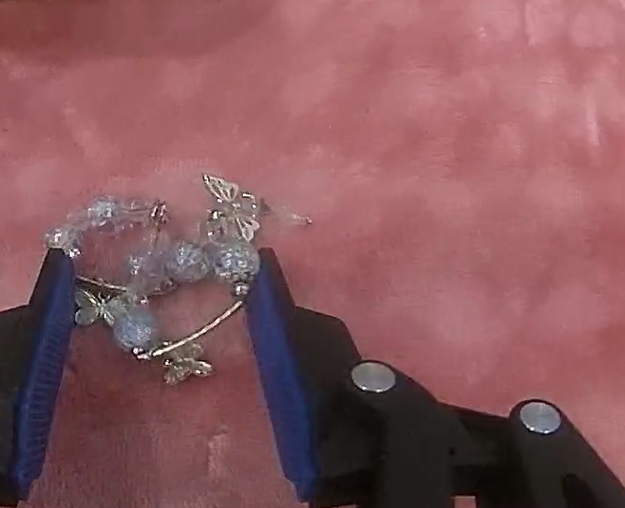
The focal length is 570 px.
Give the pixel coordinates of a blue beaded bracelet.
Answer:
[155, 260]

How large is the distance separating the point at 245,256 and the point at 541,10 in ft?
0.471

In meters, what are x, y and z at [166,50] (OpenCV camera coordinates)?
(-0.042, -0.059, 0.156)

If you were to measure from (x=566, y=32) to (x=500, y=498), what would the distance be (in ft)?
0.542

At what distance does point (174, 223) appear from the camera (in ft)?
0.430

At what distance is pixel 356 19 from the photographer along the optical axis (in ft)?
0.558

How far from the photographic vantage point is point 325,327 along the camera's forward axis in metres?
0.099

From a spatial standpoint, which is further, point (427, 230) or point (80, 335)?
point (427, 230)

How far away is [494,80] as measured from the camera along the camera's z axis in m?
0.165

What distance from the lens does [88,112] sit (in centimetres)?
14.3

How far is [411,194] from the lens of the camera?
143 mm

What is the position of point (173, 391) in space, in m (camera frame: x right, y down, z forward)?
(-0.027, 0.029, 0.114)

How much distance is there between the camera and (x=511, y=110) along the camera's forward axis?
16.1 centimetres

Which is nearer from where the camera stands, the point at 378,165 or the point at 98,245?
the point at 98,245

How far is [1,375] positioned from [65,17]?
5.10 inches

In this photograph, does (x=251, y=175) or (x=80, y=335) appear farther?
(x=251, y=175)

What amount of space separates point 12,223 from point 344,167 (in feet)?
0.275

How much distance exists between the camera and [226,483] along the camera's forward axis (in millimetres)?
107
